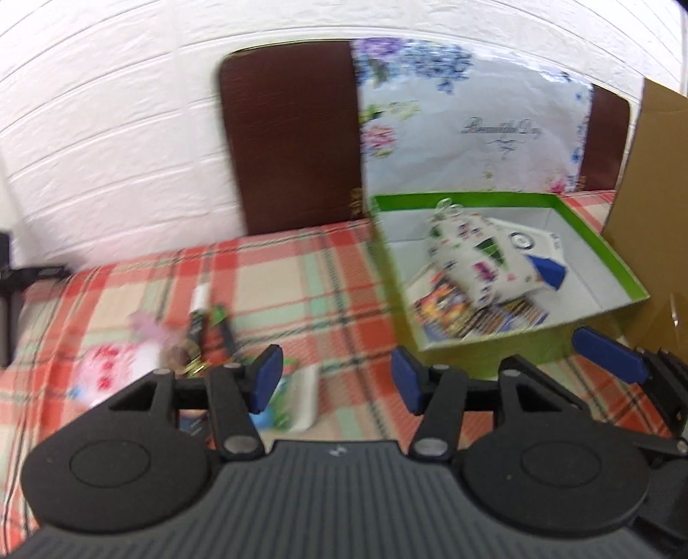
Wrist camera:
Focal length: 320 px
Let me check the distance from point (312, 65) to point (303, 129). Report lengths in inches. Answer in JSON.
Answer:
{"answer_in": 3.2}
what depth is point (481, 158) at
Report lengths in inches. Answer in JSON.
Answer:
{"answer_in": 16.8}
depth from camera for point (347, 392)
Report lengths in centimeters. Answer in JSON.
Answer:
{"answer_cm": 24.4}
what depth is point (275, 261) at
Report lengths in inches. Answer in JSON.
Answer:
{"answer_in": 14.9}
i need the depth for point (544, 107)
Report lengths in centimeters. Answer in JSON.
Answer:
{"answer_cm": 38.7}
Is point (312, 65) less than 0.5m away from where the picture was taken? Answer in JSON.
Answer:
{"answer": true}
